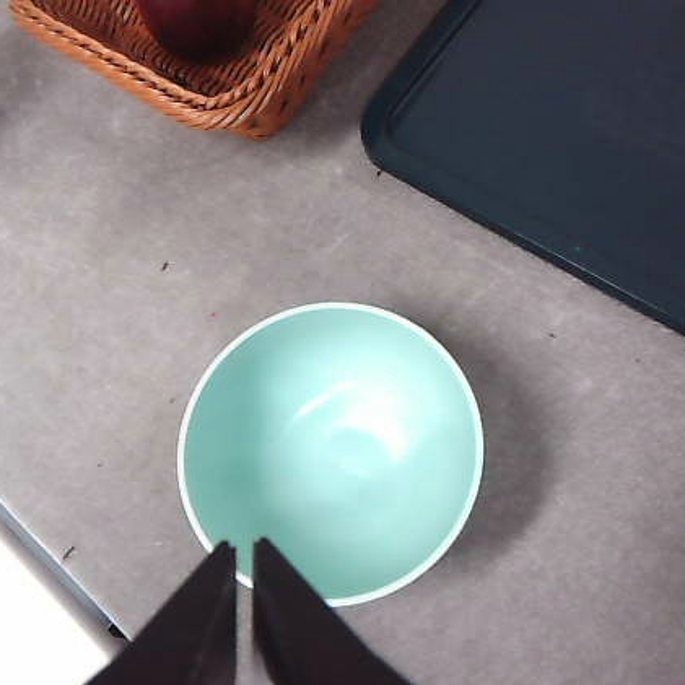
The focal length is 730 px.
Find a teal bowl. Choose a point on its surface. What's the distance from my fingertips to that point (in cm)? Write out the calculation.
Where the fingertips would meet: pixel (246, 564), depth ≈ 12.3 cm
Teal bowl: pixel (334, 451), depth ≈ 33.2 cm
Forward = object depth - fingertip depth = 33.2 - 12.3 = 20.9 cm
Right of the fingertips ≈ 4.1 cm
Down from the fingertips ≈ -0.1 cm
Distance = √(forward² + right² + down²) = √(20.9² + 4.1² + (-0.1)²) = 21.3 cm
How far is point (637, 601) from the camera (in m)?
0.282
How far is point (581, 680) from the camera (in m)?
0.280
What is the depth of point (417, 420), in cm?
31.5
